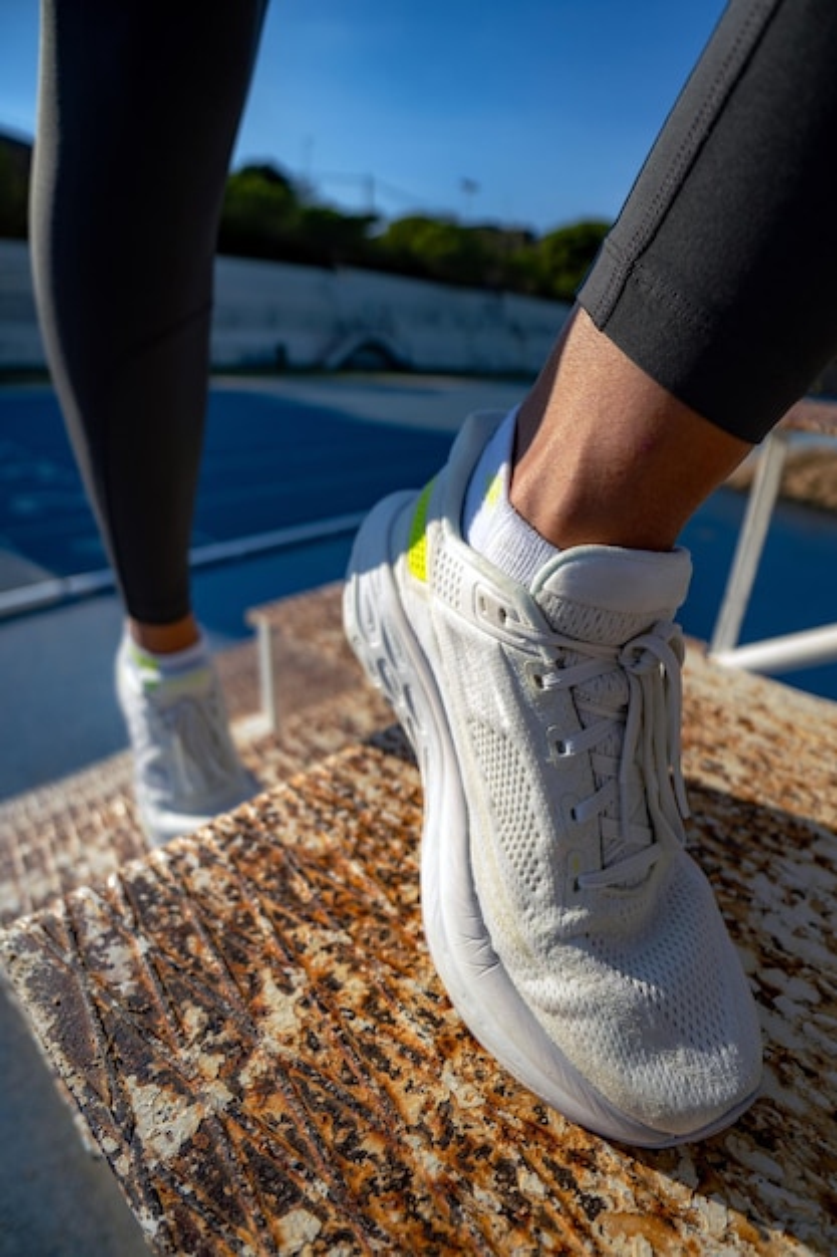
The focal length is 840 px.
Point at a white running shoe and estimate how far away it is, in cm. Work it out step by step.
Location: (554, 814)
Edge pixels: (464, 428), (663, 1145)
Size in the image = sqrt((663 - 464)**2 + (1145 - 428)**2) = 744 px
Physical size ~ 26.0 cm
Distance = focal length * physical size / size in the image = 840 * 26.0 / 744 = 29.4 cm
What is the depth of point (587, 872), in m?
0.290
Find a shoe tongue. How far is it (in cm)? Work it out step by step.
Location: (611, 591)
Edge pixels: (536, 601), (689, 579)
Size in the image = sqrt((689 - 536)**2 + (601 - 579)**2) = 155 px
Physical size ~ 5.1 cm
Distance = focal length * physical size / size in the image = 840 * 5.1 / 155 = 27.6 cm
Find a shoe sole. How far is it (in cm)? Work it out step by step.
Location: (452, 848)
Edge pixels: (356, 541), (609, 1137)
Size in the image = sqrt((609 - 356)**2 + (1137 - 541)**2) = 647 px
Physical size ~ 24.9 cm
Distance = focal length * physical size / size in the image = 840 * 24.9 / 647 = 32.3 cm
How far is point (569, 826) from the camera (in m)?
0.290
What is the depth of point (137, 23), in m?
0.324
